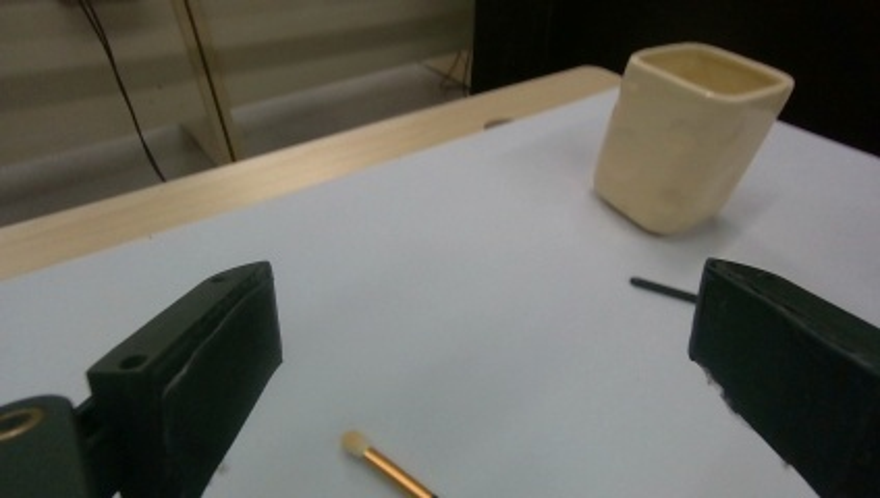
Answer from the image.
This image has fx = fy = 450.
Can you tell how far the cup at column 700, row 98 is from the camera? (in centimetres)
26.5
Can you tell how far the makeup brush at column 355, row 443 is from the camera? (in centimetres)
20.8
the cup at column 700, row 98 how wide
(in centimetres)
9.8
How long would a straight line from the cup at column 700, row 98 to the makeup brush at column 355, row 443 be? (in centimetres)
26.9
